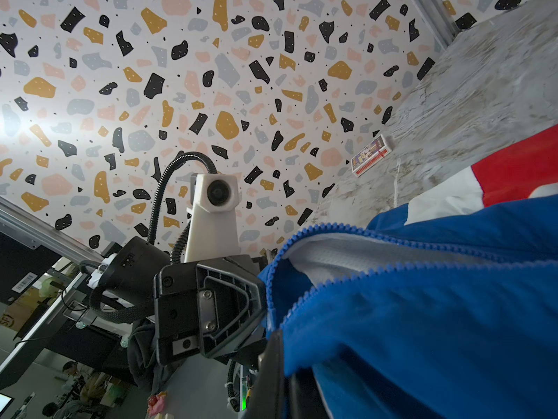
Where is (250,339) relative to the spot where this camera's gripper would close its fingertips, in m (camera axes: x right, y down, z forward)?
(-0.022, 0.038, 0.076)

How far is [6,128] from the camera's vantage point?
1.806 feet

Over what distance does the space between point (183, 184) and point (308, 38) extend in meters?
0.470

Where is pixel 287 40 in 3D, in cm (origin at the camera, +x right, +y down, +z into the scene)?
(2.1, -38.8, 57.4)

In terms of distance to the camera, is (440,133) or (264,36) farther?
(264,36)

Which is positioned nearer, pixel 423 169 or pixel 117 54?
pixel 423 169

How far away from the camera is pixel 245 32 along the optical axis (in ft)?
1.842

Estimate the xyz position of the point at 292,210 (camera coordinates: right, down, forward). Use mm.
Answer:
(39, 1, 686)

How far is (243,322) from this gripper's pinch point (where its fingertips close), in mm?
61

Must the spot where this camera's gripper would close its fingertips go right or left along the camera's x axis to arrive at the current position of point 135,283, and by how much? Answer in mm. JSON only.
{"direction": "left", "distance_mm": 142}

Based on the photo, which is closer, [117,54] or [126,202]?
[117,54]

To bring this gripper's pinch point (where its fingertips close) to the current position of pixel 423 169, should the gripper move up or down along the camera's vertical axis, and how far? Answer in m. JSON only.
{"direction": "up", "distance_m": 0.111}

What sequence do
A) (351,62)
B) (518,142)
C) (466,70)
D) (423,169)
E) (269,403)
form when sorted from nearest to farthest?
(269,403) → (518,142) → (423,169) → (466,70) → (351,62)

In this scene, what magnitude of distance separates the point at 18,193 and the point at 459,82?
39.25 inches

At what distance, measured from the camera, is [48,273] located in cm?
68.4

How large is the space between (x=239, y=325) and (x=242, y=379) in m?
0.346

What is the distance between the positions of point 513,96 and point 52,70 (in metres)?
0.874

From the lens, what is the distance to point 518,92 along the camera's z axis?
12.41 inches

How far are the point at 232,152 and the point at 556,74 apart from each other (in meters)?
0.583

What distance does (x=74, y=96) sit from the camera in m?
0.555

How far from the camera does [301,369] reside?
7.1 centimetres

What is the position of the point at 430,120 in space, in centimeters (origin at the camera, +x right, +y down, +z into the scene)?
(28.8, -15.8, 43.7)

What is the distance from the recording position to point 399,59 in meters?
0.607

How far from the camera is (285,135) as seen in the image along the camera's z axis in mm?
631

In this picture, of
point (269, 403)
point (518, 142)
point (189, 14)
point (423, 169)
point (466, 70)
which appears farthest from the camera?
point (189, 14)

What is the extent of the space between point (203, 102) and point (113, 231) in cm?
39.8

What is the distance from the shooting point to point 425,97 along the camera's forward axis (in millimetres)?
497
